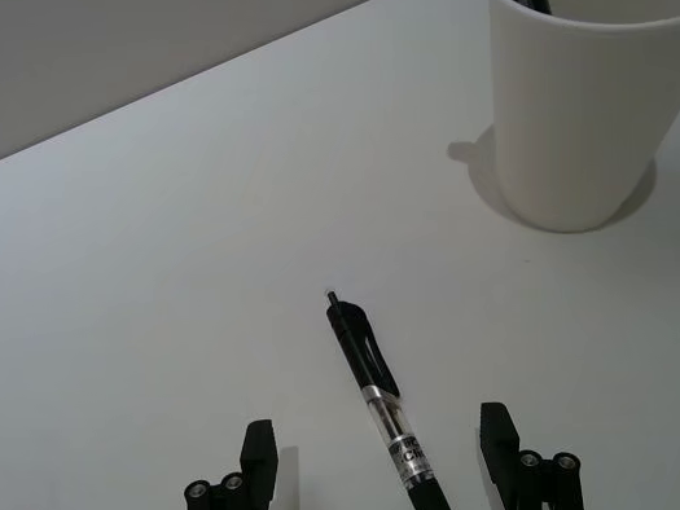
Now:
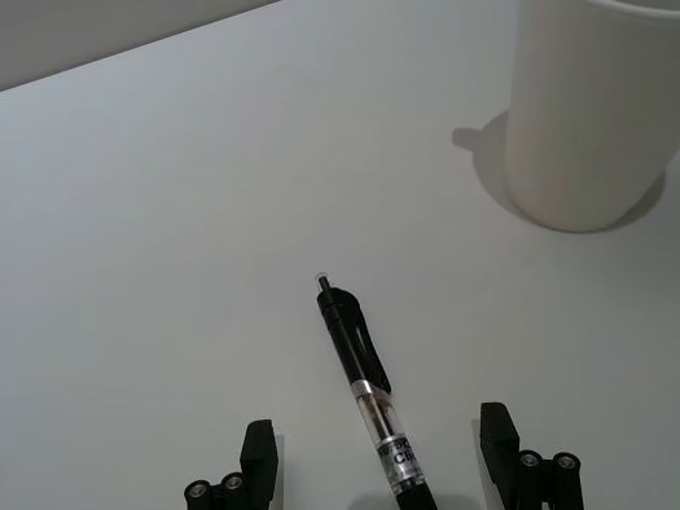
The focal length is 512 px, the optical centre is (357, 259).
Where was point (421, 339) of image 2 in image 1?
[426, 344]
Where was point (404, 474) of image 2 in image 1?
[414, 470]
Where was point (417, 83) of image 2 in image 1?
[412, 102]
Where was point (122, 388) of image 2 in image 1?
[150, 407]
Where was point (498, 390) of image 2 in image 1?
[499, 390]
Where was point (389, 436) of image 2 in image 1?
[398, 436]
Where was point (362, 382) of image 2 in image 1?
[371, 387]
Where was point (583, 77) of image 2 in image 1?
[553, 88]
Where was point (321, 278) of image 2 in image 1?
[330, 294]
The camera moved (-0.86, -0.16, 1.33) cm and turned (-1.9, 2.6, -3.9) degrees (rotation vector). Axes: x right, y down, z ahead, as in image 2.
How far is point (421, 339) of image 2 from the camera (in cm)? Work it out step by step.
Match in image 1: (426, 344)
Lens distortion: small
Without the rotation = (426, 344) rotated by (1.9, -2.6, 3.9) degrees = (397, 330)
Shift in x = 397 − 421 = -24 px
Pixels from centre = 397 − 357 = 40 px
Depth = (focal length × move right − pixels from centre × move ahead) / shift = (512 × (-0.86) − 40 × 1.33) / (-24) = (-440.32 − 53.2) / (-24) = -493.52 / (-24) = 20.6 cm
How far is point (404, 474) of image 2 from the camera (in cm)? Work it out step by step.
Match in image 1: (414, 470)
Lens distortion: small
Without the rotation = (414, 470) rotated by (1.9, -2.6, 3.9) degrees = (376, 452)
Shift in x = 376 − 404 = -28 px
Pixels from centre = 376 − 357 = 19 px
Depth = (focal length × move right − pixels from centre × move ahead) / shift = (512 × (-0.86) − 19 × 1.33) / (-28) = (-440.32 − 25.27) / (-28) = -465.59 / (-28) = 16.6 cm
